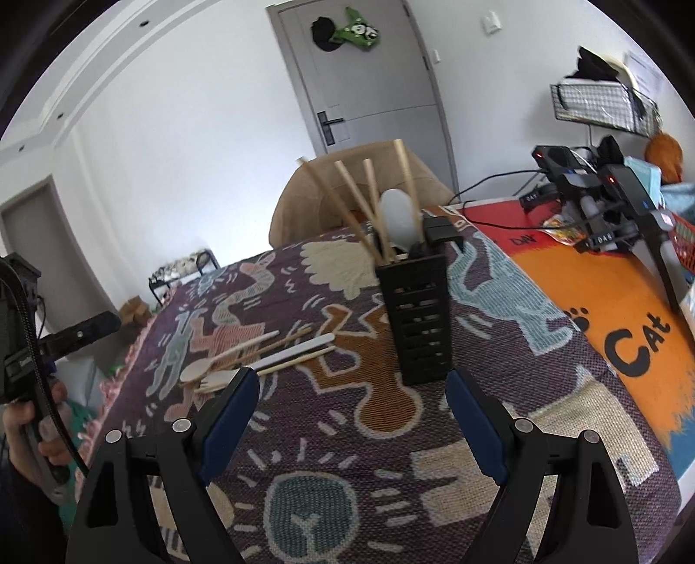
how far away is the holder located at (x=419, y=321) from the camera in this shot
[A] 377 mm
[B] 785 mm
[C] 181 mm
=> C
When you look at this picture and think about how far things are from the camera, which would you say is nearer, the loose spoon located at (x=204, y=369) or the surface at (x=481, y=159)?
[A] the loose spoon located at (x=204, y=369)
[B] the surface at (x=481, y=159)
=> A
What's the range from the camera to the cloth-covered table located at (x=330, y=438)?
[A] 142 mm
[B] 282 mm
[C] 398 mm
[D] 200 mm
=> D
How far does the camera sit from the surface at (x=385, y=287)?
[A] 84 mm
[B] 166 mm
=> B
The surface at (x=569, y=289) and the surface at (x=349, y=260): how much farther off is the second one?
[A] 190 mm
[B] 350 mm
=> A
Which is farther away in this picture, the surface at (x=446, y=406) or the surface at (x=217, y=231)?
[A] the surface at (x=446, y=406)
[B] the surface at (x=217, y=231)
=> B
